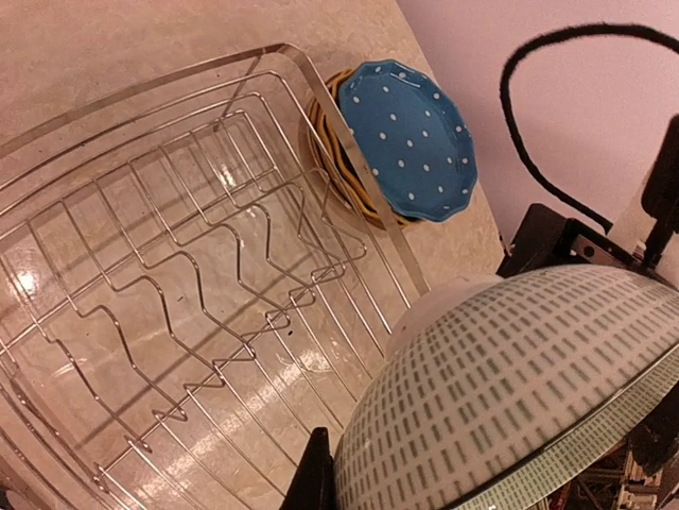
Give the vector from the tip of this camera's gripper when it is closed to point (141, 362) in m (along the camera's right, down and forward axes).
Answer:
(-0.155, 0.032, 0.160)

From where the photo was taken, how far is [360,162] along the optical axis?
0.28 m

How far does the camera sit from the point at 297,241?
0.37 meters

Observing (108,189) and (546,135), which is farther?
(546,135)

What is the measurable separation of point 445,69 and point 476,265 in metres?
0.39

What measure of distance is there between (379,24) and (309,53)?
19.2 cm

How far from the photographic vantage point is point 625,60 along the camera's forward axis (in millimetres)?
429

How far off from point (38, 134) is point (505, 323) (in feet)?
0.70

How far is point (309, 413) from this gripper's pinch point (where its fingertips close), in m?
0.28

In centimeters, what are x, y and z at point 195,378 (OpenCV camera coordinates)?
(-11.9, 10.1, 28.1)

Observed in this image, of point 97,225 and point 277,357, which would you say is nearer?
point 97,225

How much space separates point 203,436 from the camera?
27.5cm

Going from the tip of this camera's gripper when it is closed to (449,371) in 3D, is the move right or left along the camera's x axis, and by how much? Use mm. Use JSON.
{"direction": "right", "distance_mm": 19}

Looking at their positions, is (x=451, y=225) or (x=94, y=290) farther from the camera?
(x=451, y=225)

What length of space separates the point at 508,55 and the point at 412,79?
0.30 m

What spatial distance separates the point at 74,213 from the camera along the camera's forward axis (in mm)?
233

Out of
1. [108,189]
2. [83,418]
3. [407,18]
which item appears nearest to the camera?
[83,418]

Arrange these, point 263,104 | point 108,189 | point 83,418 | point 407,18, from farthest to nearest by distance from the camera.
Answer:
point 407,18 → point 263,104 → point 108,189 → point 83,418

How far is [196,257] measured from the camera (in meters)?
0.30

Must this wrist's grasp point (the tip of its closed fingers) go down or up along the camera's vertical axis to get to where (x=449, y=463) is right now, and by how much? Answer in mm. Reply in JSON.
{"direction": "up", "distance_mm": 19}

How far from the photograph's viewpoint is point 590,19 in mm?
435

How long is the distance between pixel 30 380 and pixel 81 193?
146mm

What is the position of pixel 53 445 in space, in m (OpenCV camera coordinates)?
(-0.211, 0.139, 0.193)

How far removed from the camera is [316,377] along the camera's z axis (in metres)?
0.36

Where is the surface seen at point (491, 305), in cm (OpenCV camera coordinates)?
(3.1, 1.0, 7.2)

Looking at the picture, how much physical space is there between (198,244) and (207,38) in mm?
213

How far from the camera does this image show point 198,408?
27.8cm
